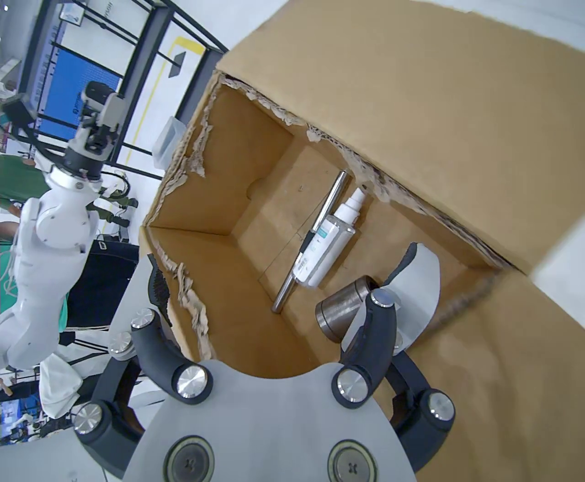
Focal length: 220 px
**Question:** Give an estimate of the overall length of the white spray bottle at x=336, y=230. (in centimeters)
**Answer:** 14.0 cm

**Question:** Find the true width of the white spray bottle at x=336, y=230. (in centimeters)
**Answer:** 4.0 cm

